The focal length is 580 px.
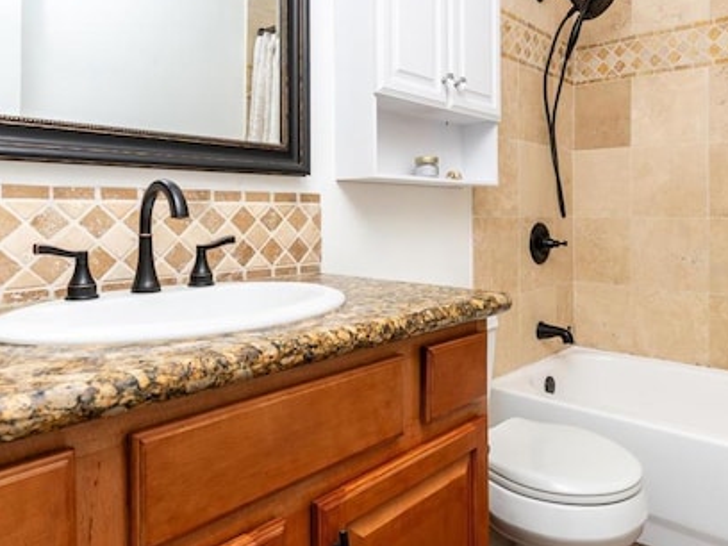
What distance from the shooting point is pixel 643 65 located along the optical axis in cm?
226

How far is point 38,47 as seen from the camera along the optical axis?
3.57 feet

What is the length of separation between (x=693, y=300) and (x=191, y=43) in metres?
1.95

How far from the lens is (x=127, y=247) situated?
1168 mm

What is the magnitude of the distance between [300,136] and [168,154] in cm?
34

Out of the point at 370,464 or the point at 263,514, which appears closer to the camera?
the point at 263,514

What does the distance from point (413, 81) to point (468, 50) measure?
0.89 ft

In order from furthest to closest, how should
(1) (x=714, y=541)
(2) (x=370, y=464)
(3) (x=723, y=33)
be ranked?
(3) (x=723, y=33), (1) (x=714, y=541), (2) (x=370, y=464)

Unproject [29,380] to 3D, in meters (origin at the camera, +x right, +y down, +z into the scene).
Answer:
(-0.30, 0.10, 0.56)

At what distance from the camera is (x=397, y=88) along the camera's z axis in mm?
1462

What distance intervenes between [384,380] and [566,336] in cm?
162

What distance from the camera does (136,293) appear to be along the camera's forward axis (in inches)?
43.7

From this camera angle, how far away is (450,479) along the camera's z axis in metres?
0.99

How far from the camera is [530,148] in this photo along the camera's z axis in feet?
7.36

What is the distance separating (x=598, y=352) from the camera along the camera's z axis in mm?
2397

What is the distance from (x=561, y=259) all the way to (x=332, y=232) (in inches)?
51.1

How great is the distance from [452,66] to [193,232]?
841mm

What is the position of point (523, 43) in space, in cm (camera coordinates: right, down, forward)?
(61, -86, 218)

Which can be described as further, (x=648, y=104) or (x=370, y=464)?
(x=648, y=104)

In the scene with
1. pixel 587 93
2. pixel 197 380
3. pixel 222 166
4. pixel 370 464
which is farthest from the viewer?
pixel 587 93

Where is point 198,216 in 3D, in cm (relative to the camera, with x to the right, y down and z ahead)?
(-34, -12, 127)

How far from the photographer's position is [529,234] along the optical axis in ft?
7.40

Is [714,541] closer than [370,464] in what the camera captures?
No
